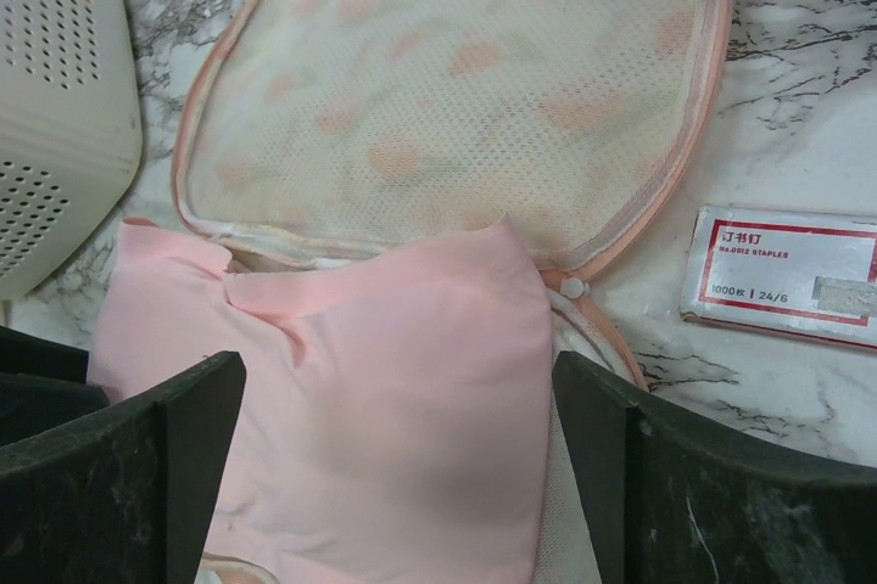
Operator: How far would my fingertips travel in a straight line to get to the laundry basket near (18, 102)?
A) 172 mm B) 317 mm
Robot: B) 317 mm
